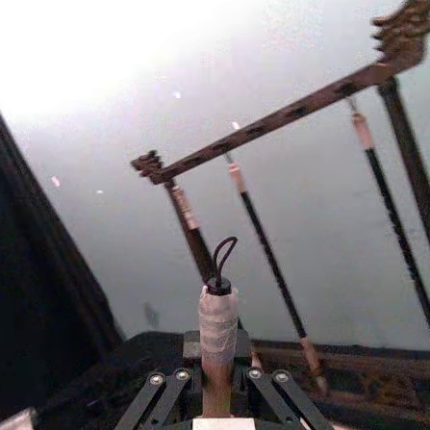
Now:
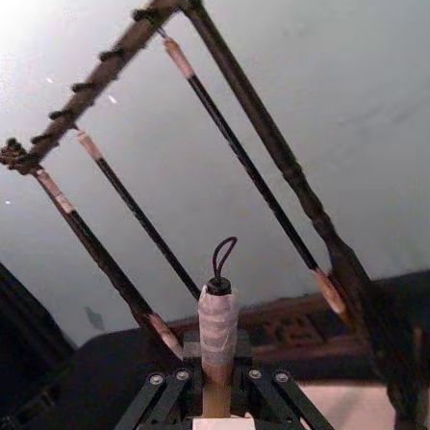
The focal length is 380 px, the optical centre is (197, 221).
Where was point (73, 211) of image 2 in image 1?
[196, 228]
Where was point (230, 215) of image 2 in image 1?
[324, 255]
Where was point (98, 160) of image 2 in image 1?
[242, 193]
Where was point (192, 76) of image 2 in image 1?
[371, 149]
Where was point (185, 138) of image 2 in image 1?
[299, 176]
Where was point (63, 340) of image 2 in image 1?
[114, 329]
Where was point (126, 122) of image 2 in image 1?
[243, 149]
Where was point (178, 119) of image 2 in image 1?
[297, 158]
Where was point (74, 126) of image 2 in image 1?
[227, 157]
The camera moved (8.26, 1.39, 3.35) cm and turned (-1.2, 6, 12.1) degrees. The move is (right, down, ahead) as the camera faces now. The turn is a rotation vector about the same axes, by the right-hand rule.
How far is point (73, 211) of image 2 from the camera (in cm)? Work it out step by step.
Match in image 1: (196, 228)
Lens distortion: small
With the camera's turn undone = (196, 228) rotated by (1.2, -6, -12.1) degrees = (157, 224)
Shift in x = 157 - 73 = 84 px
Pixels from centre = 157 - 197 = -40 px
Depth = (focal length * move right - pixels from centre * move ahead) / shift = (380 * 8.26 - (-40) * 3.35) / 84 = (3138.8 - (-134)) / 84 = 3272.8 / 84 = 39.0 cm
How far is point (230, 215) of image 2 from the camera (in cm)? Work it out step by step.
Match in image 1: (324, 255)
Lens distortion: small
With the camera's turn undone = (324, 255) rotated by (1.2, -6, -12.1) degrees = (285, 224)
Shift in x = 285 - 230 = 55 px
Pixels from centre = 285 - 197 = 88 px
Depth = (focal length * move right - pixels from centre * move ahead) / shift = (380 * 8.26 - 88 * 3.35) / 55 = (3138.8 - 294.8) / 55 = 2844 / 55 = 51.7 cm
